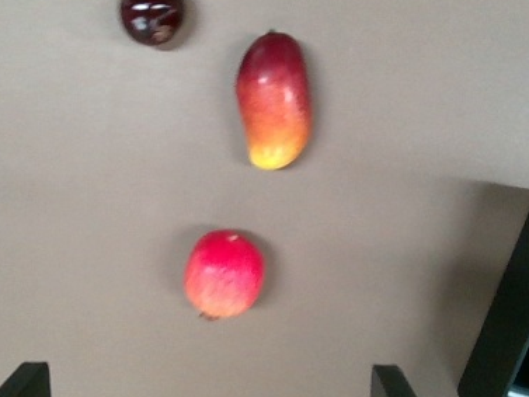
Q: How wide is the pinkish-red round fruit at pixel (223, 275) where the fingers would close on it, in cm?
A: About 7.3 centimeters
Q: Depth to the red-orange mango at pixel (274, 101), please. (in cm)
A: About 47.4 centimeters
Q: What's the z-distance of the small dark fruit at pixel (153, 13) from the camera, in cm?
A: About 48.4 centimeters
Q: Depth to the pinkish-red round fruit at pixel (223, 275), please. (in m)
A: About 0.483 meters
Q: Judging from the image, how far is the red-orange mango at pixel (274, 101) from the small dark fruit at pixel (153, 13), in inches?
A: About 5.3 inches
